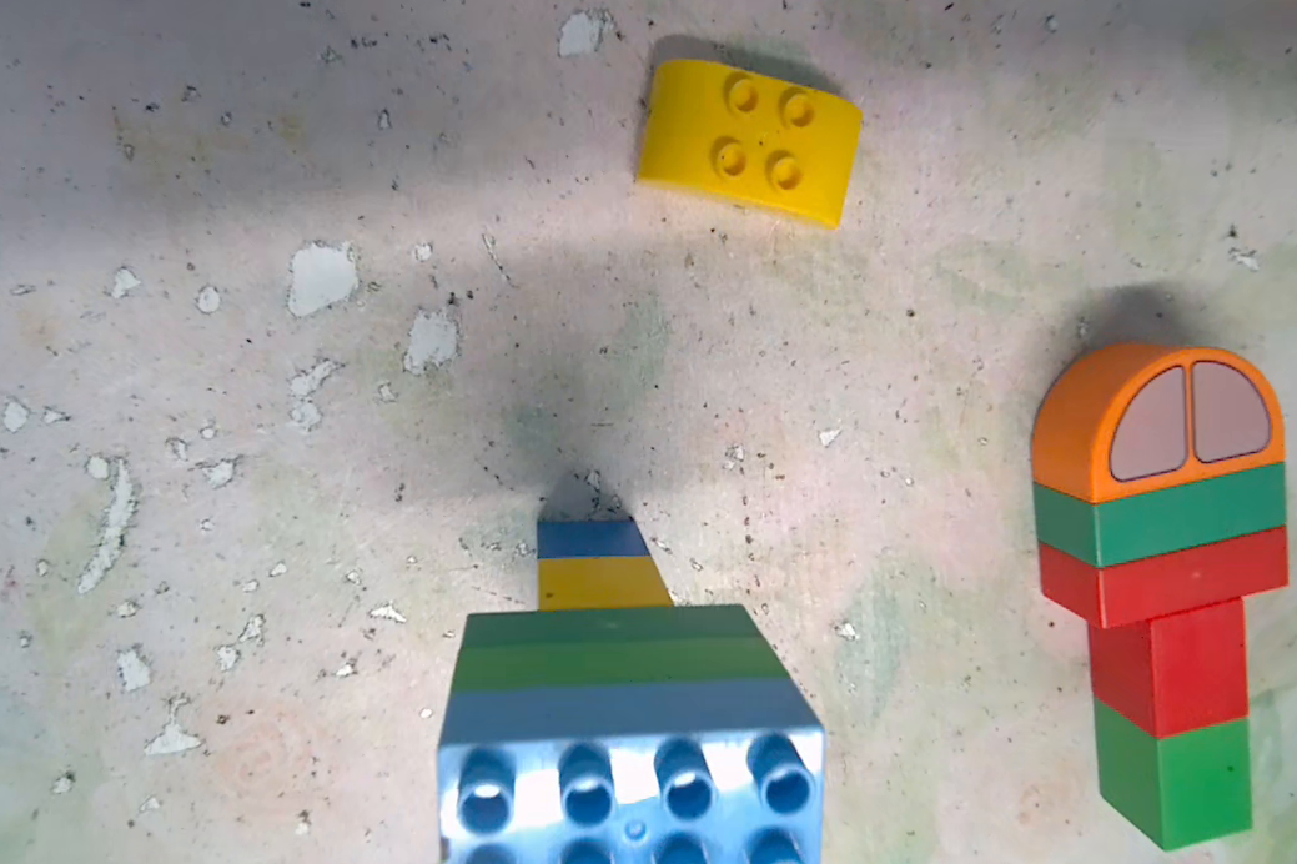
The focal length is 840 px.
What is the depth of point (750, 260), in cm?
26.0
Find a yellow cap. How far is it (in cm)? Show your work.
Position in the image: (748, 144)
Opposite edges: (649, 113), (852, 165)
Span in the image = √((852 - 649)² + (165 - 113)²) = 210 px
True span ≈ 6.0 cm
Depth = focal length · true span / span in the image = 840 · 6.0 / 210 = 24.0 cm
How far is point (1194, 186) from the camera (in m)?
0.273
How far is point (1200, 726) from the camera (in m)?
0.268
